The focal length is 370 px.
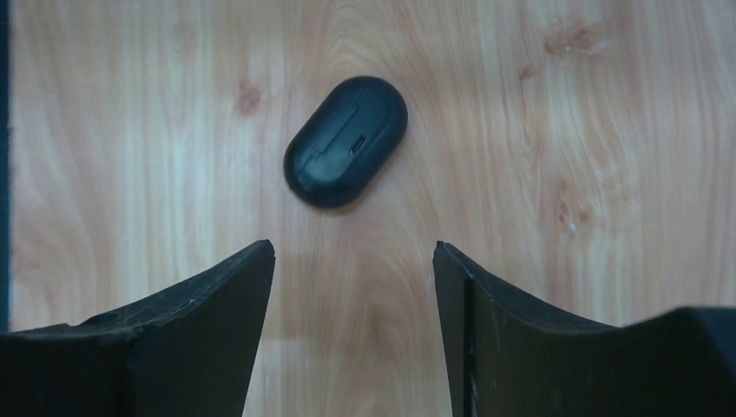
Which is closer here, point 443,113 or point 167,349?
point 167,349

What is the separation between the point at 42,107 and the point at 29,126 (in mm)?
11

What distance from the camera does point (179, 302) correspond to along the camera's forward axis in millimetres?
85

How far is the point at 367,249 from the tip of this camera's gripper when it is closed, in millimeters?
33

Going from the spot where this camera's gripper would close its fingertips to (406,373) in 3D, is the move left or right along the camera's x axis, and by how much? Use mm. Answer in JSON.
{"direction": "right", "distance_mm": 26}

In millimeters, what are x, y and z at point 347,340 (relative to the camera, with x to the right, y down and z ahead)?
(-8, 64, 178)

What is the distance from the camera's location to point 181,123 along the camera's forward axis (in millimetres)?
183

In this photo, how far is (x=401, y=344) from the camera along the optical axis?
0.18 metres

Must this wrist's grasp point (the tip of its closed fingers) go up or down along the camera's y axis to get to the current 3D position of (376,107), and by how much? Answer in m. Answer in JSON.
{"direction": "up", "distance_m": 0.062}

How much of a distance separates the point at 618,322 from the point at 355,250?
13.5cm

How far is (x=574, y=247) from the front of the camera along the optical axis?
18.5cm

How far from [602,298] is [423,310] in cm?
9.0

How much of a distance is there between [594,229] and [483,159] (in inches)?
2.61

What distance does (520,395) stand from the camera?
65mm

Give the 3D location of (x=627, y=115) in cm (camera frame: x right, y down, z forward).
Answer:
(13.6, -4.7, 19.0)

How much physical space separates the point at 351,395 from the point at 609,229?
15.1 cm

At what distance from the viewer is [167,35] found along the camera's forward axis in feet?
0.61

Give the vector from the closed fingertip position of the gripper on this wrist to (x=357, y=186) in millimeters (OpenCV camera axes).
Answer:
(3, -27, 17)

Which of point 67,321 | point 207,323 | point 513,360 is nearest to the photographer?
point 513,360

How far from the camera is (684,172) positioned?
0.19 m

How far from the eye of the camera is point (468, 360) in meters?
0.10

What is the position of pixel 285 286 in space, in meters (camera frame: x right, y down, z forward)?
(-0.038, 0.038, 0.179)

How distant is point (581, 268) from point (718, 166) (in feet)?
0.30

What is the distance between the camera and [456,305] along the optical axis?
0.11 m

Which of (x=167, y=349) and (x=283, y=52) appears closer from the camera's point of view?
(x=167, y=349)

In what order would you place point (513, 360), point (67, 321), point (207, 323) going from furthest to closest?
point (67, 321) → point (207, 323) → point (513, 360)
